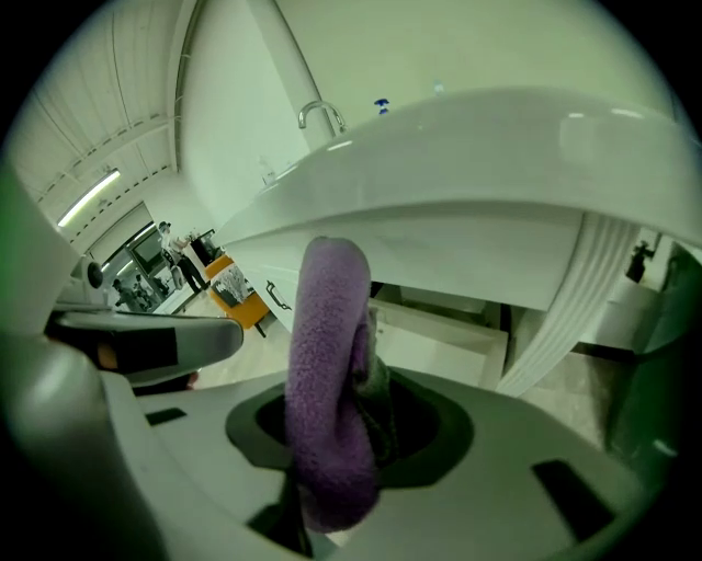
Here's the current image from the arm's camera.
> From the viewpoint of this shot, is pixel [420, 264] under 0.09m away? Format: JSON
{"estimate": false}
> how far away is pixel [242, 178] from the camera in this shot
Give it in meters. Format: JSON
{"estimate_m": 1.007}
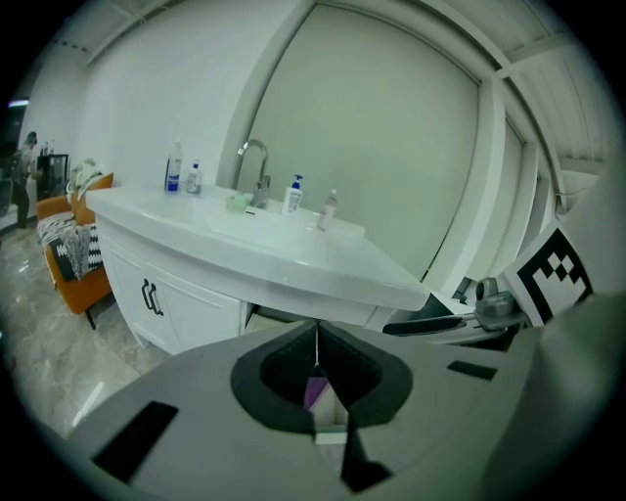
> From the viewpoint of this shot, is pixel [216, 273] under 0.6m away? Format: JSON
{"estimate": true}
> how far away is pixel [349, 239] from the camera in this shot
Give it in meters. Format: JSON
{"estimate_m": 0.576}
